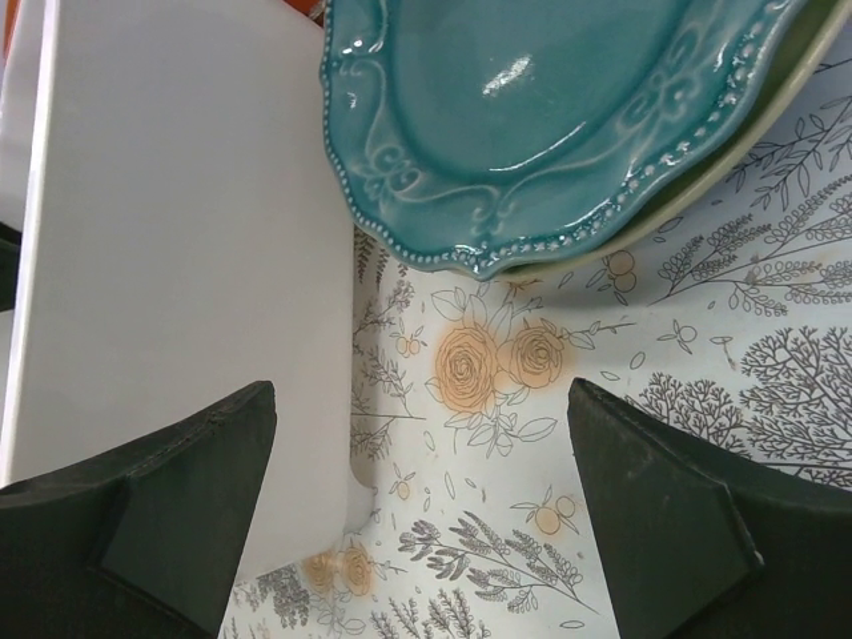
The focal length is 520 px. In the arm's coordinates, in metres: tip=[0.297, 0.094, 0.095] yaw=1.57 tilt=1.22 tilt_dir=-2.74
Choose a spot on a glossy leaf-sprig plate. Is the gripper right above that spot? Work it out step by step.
Glossy leaf-sprig plate: pixel (501, 133)
Spot straight below the gripper: (578, 398)
Offset right in the image ≈ 0.007 m, after correcting for the viewing angle (in raw pixels, the point is left of the landing spot)
Offset up in the image ≈ 0.089 m
Image right, in the arm's axes = (cos(yaw), sin(yaw)) = (cos(1.57), sin(1.57)) = (0.001, 1.000)
Image up, in the arm's axes = (-sin(yaw), cos(yaw)) = (-1.000, 0.001)
Move = offset right × image right + offset up × image up = 0.007 × (0.001, 1.000) + 0.089 × (-1.000, 0.001) = (-0.089, 0.007) m
Target = tip + move = (0.297, 0.094) + (-0.089, 0.007) = (0.208, 0.101) m
Length of the move = √((-0.089)² + 0.007²) = 0.089 m
Lined up (within 0.02 m)? 0.089 ≥ 0.02, so no
